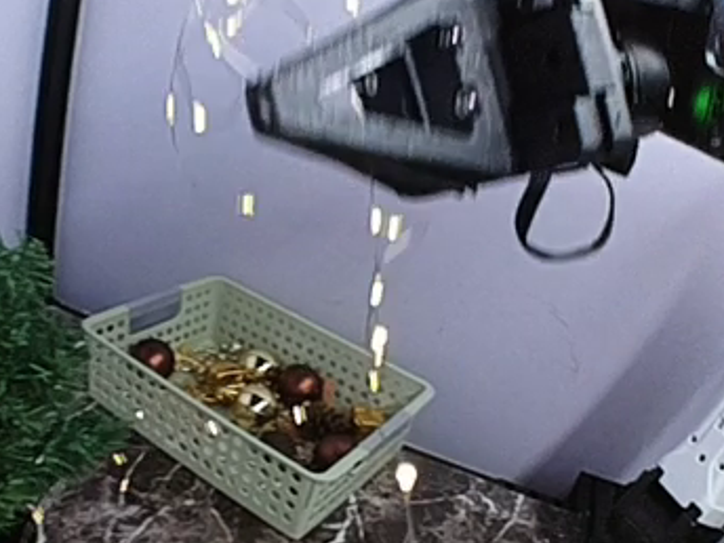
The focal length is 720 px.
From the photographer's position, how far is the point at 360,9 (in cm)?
68.7

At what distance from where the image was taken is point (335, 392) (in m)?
0.765

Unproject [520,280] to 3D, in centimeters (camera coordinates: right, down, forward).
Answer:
(16.3, 0.9, 72.9)

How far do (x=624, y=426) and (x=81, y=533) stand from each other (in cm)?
55.9

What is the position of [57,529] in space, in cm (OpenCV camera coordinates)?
(-24.2, 20.6, 51.7)

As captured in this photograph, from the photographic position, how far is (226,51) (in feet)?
2.432

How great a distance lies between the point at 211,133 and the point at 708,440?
585mm

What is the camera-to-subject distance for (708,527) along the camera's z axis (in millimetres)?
473

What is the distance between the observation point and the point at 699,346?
0.690 m

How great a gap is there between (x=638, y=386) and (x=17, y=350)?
0.611 metres

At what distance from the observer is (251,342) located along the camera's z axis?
81.2 centimetres

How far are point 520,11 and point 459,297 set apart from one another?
55.0 cm

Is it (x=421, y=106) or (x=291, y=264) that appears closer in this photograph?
(x=421, y=106)

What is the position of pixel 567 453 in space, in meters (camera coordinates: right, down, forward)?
(0.232, 0.202, 0.774)

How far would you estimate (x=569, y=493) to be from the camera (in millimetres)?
784

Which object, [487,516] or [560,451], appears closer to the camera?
[487,516]

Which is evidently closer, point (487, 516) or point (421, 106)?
point (421, 106)

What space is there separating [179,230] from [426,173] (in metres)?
0.656

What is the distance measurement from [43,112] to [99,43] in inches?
4.41

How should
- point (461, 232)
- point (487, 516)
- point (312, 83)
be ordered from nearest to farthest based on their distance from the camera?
point (312, 83)
point (487, 516)
point (461, 232)

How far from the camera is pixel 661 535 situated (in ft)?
1.586

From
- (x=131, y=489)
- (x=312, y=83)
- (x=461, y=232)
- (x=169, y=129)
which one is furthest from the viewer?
(x=169, y=129)

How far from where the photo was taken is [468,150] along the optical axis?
8.38 inches
